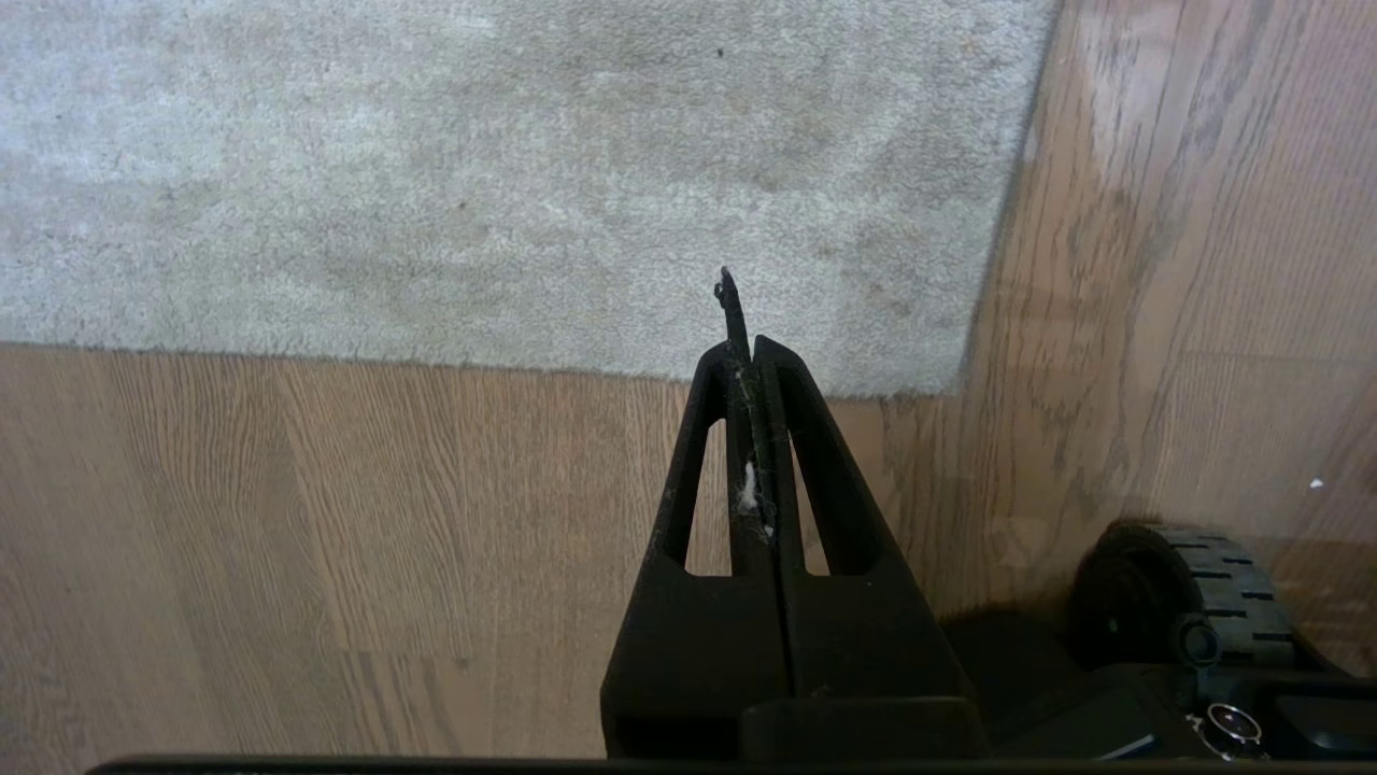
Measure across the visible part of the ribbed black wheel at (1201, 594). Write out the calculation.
Real size ≈ 13.5 cm
Edge pixels: (1073, 593), (1274, 596)
Size in pixels = √((1274 − 1073)² + (596 − 593)²) = 201 px
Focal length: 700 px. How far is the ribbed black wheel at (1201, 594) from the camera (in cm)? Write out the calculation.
Distance = focal length × real size ÷ size in pixels = 700 × 13.5 ÷ 201 = 47.0 cm
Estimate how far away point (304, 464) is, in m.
0.535
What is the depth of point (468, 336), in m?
0.472
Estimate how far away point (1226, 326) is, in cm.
46.3
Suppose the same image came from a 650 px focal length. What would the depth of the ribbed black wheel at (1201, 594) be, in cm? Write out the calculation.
Distance = focal length × real size ÷ size in pixels = 650 × 13.5 ÷ 201 = 43.7 cm
